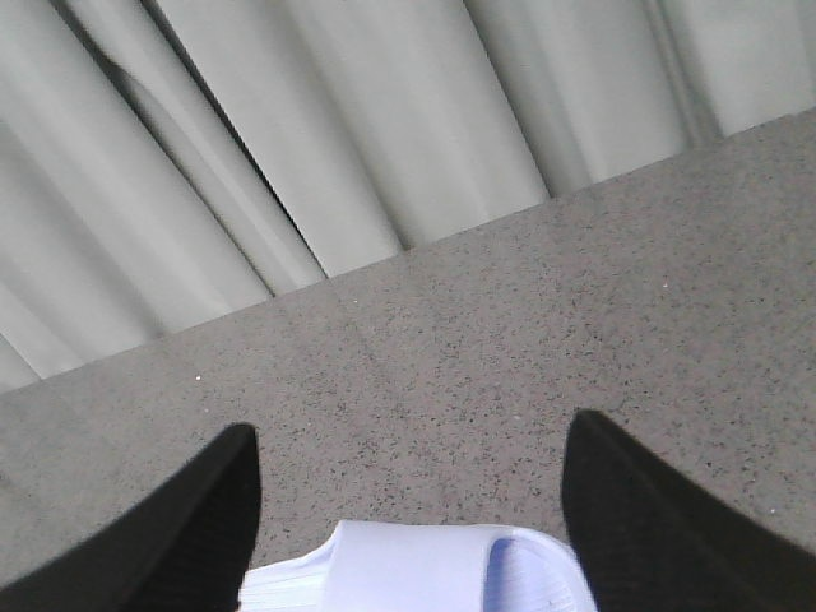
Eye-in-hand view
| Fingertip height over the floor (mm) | 206 |
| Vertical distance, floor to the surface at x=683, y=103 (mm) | 39 |
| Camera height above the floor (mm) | 287 |
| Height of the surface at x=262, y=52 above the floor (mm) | 240 |
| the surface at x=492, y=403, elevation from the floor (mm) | 0 |
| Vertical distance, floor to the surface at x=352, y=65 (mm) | 195 |
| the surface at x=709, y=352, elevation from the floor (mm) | 0 |
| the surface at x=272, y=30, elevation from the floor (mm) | 253 |
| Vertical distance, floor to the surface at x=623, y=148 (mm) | 24 |
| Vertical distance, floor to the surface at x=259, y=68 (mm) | 229 |
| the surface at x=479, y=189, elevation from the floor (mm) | 38 |
